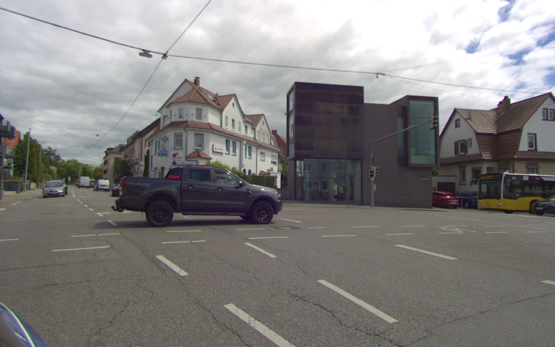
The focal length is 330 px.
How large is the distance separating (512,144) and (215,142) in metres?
30.4

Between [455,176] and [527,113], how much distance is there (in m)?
8.86

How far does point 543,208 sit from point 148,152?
50123mm

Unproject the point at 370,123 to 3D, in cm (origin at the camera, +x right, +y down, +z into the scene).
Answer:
(809, -427, 2843)

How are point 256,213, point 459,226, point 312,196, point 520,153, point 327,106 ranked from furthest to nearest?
point 312,196, point 520,153, point 327,106, point 459,226, point 256,213

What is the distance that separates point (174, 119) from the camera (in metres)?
37.1

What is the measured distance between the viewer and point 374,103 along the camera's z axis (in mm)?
28615

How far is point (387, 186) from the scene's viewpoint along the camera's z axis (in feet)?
93.4

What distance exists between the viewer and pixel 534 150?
30.3 m

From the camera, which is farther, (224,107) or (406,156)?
(224,107)

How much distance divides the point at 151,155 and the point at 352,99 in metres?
29.4

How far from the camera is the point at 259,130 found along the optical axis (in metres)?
50.6

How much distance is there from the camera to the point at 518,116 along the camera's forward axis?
31696 mm

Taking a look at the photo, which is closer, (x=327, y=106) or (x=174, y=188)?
(x=174, y=188)

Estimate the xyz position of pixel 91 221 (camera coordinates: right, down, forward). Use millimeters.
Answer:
(-6227, 1544, 11130)

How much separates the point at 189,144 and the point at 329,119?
16517mm

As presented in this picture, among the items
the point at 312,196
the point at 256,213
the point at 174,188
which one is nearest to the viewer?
the point at 174,188

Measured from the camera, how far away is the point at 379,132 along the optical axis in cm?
2848

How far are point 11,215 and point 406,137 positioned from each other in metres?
27.3

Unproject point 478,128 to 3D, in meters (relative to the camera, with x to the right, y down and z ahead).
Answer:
(20.22, -4.36, 32.66)

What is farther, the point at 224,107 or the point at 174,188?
the point at 224,107

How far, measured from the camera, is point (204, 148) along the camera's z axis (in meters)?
36.9

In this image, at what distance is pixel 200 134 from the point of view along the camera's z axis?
36.7 metres
